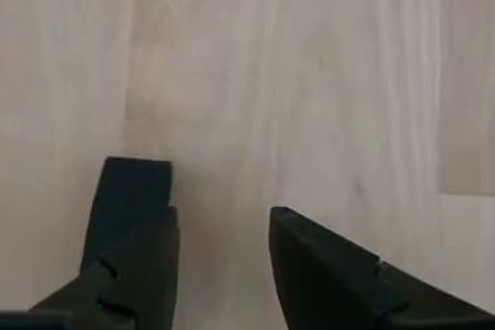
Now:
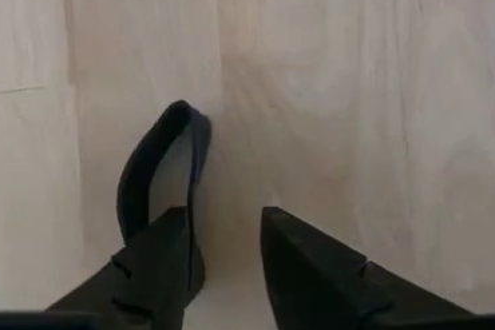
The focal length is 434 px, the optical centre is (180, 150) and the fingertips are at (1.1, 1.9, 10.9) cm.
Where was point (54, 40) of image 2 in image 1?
out of view
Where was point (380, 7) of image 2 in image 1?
[271, 85]
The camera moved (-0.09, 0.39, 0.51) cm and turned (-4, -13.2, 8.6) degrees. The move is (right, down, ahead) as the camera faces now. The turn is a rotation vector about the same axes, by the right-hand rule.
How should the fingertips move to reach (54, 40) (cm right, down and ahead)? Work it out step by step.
Match in image 1: out of view, so can't triangulate
Depth ≈ 14.2 cm
Right of the camera = (x - centre x) × depth / focal length = (54 - 180) × 14.2 / 434 = -4.1 cm
Down from the camera = (y - centre y) × depth / focal length = (40 - 150) × 14.2 / 434 = -3.6 cm
Offset = (right, down, depth) - fingertips = (-4.1, -3.6, 14.2) - (1.1, 1.9, 10.9) = (-5.2, -5.5, 3.3) cm
Between the fingers? no
